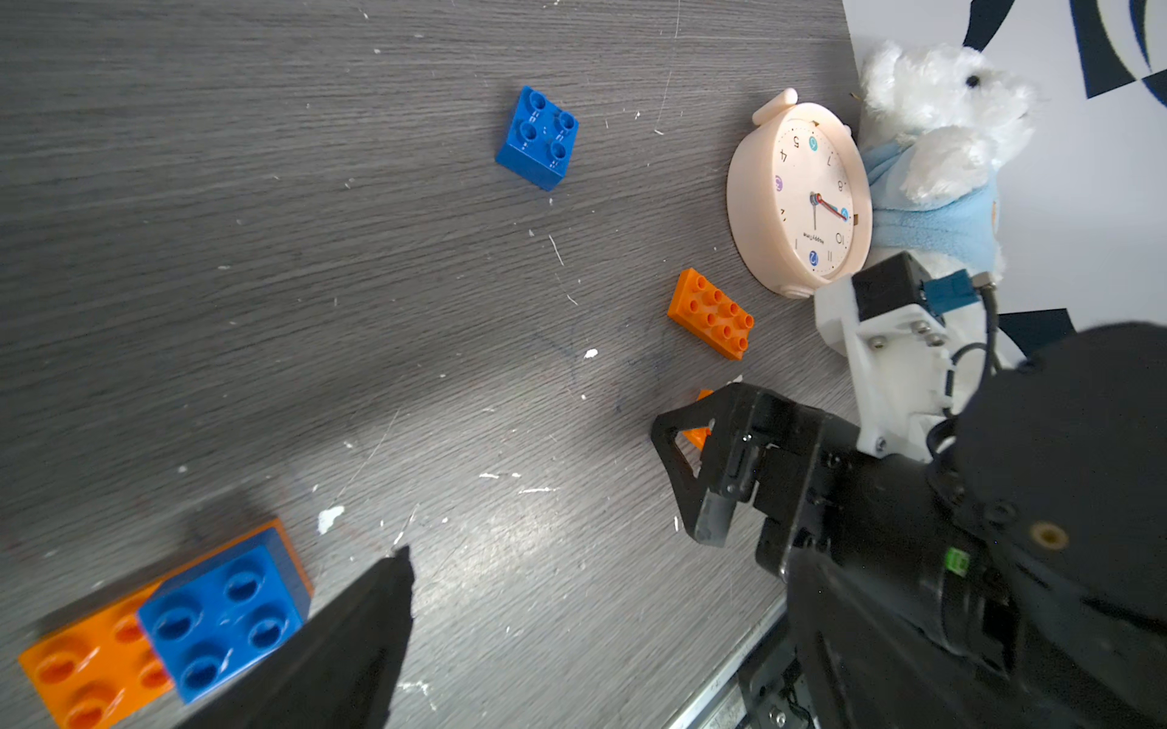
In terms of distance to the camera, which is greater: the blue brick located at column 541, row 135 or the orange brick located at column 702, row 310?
The orange brick
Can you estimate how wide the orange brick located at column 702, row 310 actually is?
Approx. 1.2 inches
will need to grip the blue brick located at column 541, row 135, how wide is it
Approx. 1.2 inches
